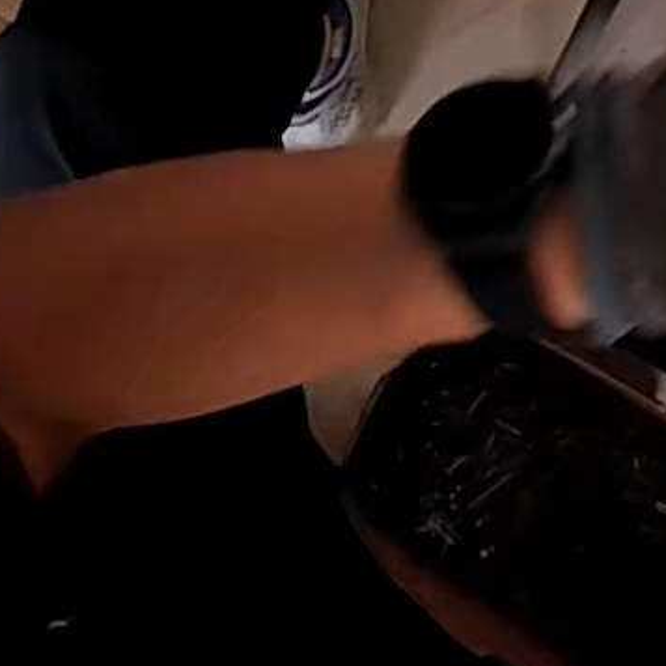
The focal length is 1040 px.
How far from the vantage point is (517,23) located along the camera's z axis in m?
0.88

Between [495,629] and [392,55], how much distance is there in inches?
23.09

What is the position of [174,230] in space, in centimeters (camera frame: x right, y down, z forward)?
(-4.7, -3.0, 31.0)

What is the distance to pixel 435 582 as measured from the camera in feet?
1.62

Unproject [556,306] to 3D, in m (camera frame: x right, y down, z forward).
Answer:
(0.060, -0.007, 0.275)

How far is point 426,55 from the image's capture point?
0.91 m

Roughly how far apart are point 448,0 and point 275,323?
65.1cm

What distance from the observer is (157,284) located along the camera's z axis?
311 millimetres

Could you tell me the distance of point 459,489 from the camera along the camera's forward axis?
0.50m

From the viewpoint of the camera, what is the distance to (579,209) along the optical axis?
259 millimetres

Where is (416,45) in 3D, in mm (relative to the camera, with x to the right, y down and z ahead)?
(75, -256, 917)

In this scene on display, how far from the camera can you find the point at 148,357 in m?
0.32

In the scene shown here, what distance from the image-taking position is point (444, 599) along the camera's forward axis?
1.597ft

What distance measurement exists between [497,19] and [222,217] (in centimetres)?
64.3

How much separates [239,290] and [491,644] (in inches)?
9.40

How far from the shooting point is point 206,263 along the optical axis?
31.8 centimetres
